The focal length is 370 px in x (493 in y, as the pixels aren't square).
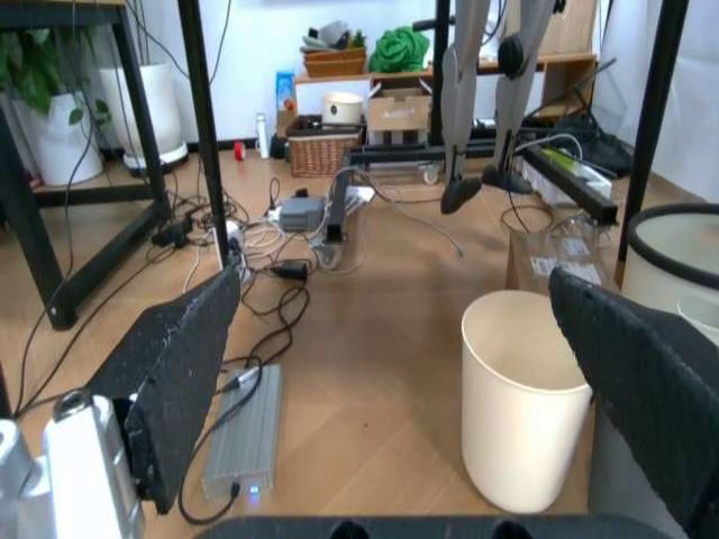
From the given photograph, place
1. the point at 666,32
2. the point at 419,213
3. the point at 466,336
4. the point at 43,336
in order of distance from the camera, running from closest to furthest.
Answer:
the point at 466,336, the point at 666,32, the point at 43,336, the point at 419,213

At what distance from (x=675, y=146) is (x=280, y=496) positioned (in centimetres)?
191.6

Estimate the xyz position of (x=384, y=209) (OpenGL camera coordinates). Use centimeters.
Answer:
(13.6, 22.1, -173.5)

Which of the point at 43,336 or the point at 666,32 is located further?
the point at 43,336

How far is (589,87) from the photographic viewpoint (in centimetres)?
210.4

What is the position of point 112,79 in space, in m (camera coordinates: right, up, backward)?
(-1.456, 0.860, -2.145)

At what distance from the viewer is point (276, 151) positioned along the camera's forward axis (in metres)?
2.461

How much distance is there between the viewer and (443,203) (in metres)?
1.252

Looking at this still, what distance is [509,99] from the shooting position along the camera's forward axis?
1.199 metres

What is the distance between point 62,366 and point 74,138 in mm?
1714

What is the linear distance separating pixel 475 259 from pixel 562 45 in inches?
56.28

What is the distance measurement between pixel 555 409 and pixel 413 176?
5.304ft

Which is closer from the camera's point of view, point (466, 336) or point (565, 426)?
point (565, 426)

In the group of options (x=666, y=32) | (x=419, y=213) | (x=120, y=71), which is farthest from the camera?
(x=120, y=71)

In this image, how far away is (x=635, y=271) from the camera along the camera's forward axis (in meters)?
0.465

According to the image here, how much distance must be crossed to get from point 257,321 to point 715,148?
5.884 ft

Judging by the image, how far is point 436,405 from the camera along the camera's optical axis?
0.864 m

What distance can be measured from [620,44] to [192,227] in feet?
7.490

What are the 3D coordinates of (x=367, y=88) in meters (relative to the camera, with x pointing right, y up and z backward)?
(0.070, 0.830, -2.189)

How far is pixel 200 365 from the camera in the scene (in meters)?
0.095

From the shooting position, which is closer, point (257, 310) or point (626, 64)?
point (257, 310)

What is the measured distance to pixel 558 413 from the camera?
0.531 meters

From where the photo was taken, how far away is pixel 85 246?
1.632 m
